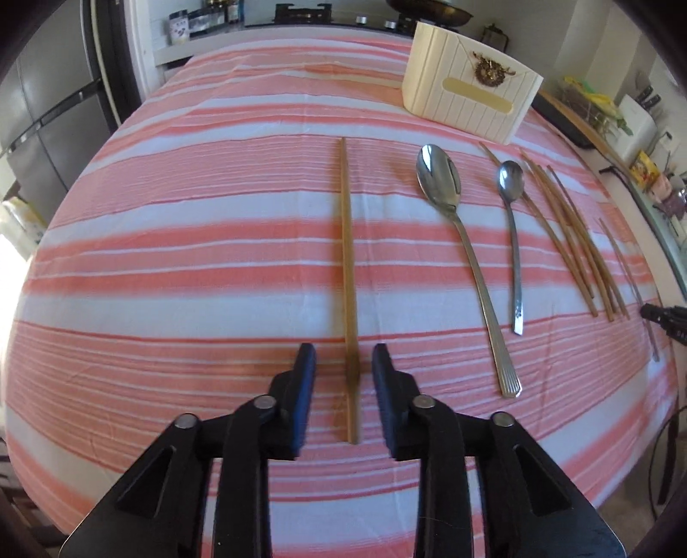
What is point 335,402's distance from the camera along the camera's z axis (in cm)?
11.6

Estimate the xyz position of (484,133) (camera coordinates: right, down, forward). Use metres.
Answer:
(0.186, -0.196, 0.266)

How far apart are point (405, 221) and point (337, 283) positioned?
7.0cm

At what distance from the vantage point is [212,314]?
12.9 cm

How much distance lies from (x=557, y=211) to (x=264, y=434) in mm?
339

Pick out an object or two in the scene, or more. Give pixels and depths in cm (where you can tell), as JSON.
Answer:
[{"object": "wooden chopstick", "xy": [347, 257], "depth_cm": 15.7}, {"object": "cream utensil holder", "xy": [467, 100], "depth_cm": 23.4}, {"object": "fridge", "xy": [47, 128]}]

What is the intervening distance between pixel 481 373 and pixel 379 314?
0.228ft

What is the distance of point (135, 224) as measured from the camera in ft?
0.500

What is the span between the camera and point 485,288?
0.516 ft

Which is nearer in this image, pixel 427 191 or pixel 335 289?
pixel 335 289

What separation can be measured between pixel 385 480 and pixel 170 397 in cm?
11.2

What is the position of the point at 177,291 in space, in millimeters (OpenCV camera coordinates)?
(-95, 4, 133)

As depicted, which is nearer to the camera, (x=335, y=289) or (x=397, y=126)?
(x=335, y=289)

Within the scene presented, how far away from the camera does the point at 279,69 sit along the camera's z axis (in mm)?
320

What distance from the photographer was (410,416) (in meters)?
0.074

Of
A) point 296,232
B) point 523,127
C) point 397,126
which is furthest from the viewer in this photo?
point 523,127

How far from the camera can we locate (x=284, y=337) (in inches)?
5.06

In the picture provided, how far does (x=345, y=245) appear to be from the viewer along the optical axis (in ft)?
0.528
